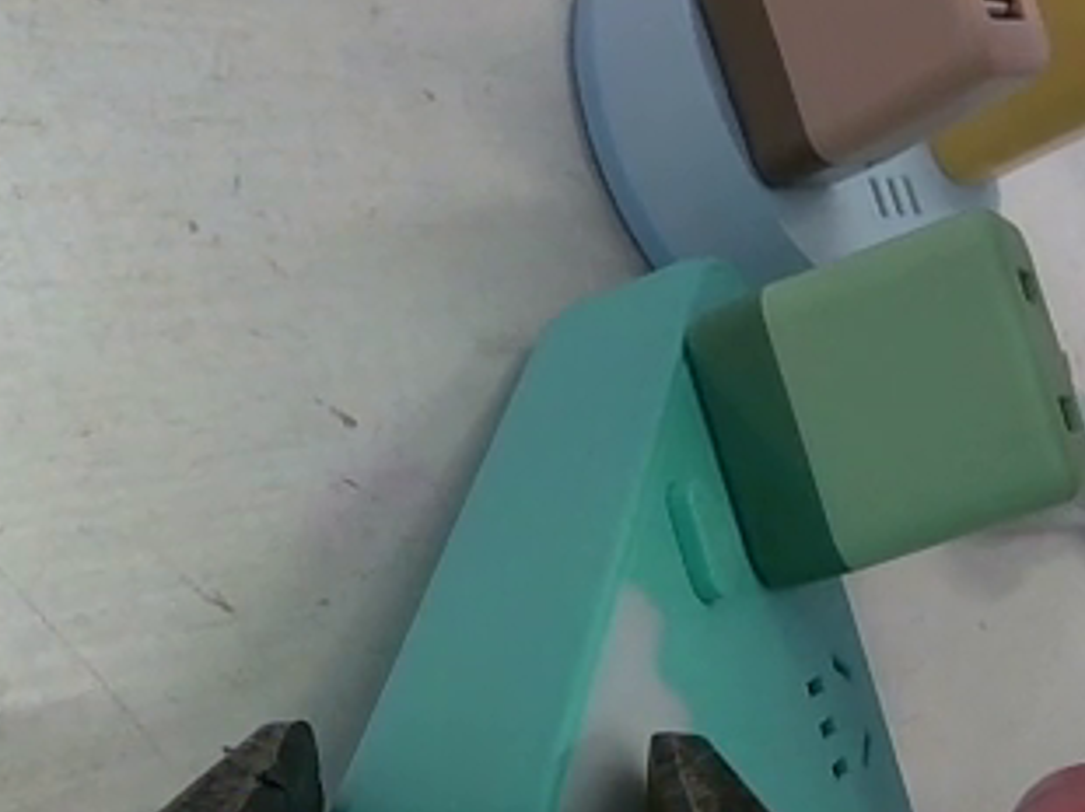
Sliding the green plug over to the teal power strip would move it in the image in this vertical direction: down.
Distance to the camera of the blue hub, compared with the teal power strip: farther.
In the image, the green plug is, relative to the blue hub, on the right.
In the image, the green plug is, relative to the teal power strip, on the right.
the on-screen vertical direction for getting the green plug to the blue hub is up
